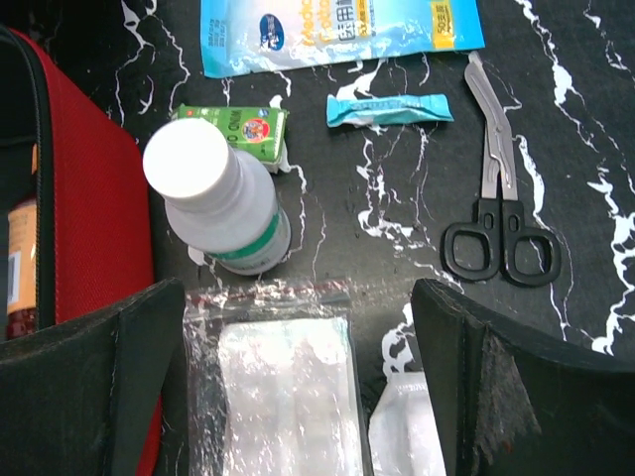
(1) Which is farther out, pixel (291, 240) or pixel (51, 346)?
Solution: pixel (291, 240)
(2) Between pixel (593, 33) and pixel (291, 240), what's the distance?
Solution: approx. 23.3 cm
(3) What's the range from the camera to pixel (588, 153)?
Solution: approx. 22.6 cm
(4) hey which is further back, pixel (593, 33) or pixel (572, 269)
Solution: pixel (593, 33)
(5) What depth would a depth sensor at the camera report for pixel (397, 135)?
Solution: approx. 23.4 cm
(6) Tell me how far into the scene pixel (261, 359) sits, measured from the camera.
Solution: approx. 20.1 cm
